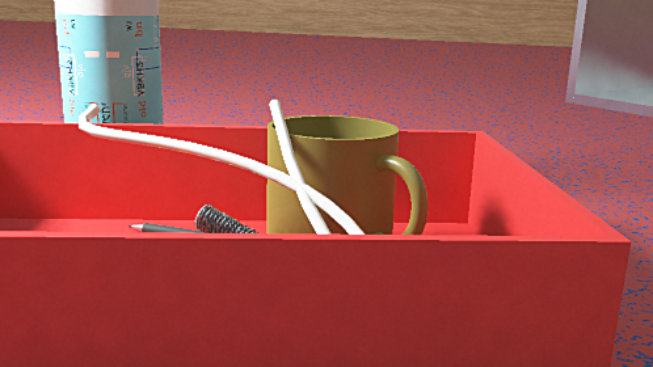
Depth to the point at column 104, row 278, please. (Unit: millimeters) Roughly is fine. 323
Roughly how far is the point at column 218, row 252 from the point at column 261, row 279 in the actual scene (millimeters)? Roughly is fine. 22
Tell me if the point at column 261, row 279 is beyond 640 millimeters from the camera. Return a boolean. False
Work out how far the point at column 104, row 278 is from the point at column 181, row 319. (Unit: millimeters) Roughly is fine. 37
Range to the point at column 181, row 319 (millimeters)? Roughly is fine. 329
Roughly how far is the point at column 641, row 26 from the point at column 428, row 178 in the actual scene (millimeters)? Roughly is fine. 941
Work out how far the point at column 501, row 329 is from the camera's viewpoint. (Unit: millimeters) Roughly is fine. 340
